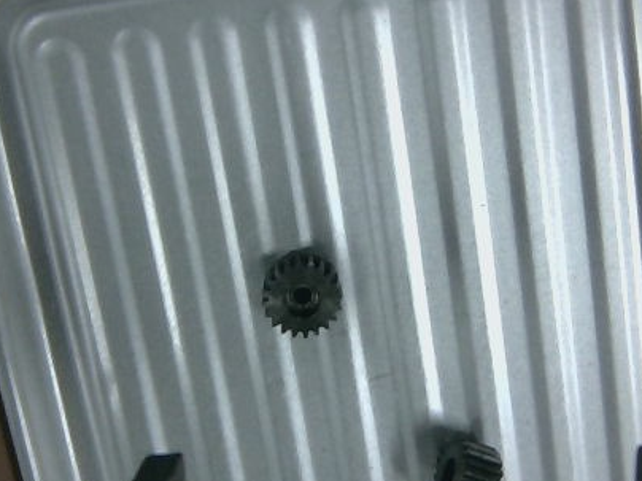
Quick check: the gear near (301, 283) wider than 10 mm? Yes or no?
yes
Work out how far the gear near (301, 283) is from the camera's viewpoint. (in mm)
193 mm.
